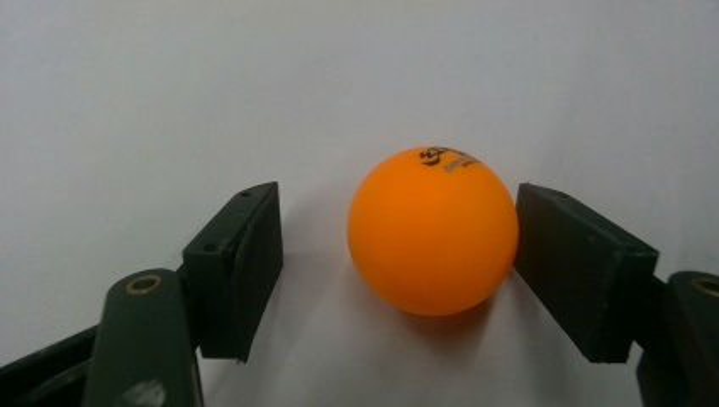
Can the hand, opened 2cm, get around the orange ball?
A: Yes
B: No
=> B
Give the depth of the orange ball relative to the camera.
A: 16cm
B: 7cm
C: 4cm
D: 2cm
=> B
